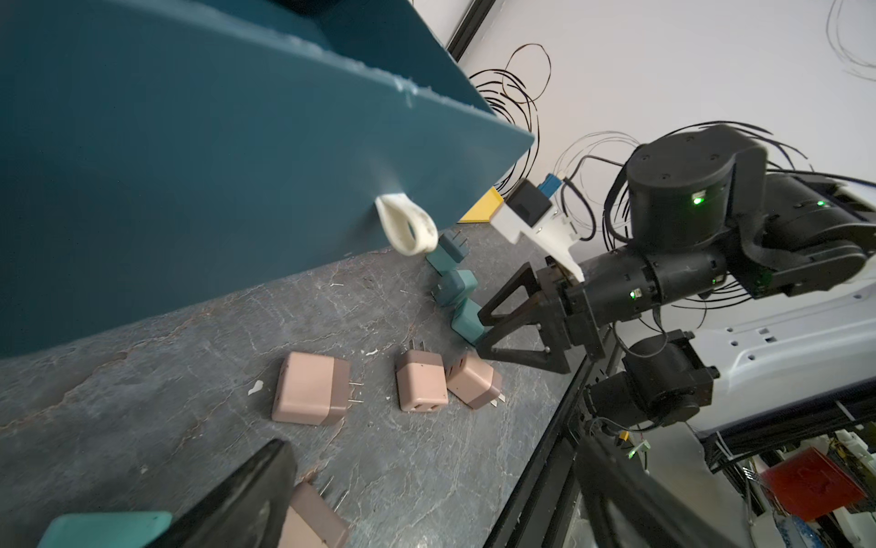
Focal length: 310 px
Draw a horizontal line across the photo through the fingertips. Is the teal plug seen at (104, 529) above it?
No
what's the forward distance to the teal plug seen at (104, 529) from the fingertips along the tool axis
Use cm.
0.8 cm
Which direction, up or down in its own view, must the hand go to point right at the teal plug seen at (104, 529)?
Down
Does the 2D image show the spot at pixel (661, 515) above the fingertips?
No
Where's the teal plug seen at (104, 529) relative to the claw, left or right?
Left
